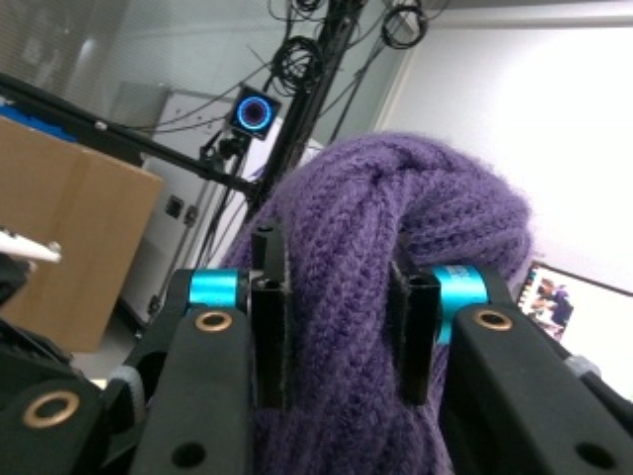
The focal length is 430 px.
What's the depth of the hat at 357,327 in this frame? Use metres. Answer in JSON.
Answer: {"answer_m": 0.087}
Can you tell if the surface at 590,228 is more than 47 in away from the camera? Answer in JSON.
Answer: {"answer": true}
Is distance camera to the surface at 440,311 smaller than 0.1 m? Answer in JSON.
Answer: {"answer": true}
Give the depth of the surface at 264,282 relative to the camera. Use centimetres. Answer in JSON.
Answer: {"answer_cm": 8.3}
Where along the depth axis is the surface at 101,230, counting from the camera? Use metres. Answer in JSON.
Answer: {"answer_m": 1.733}
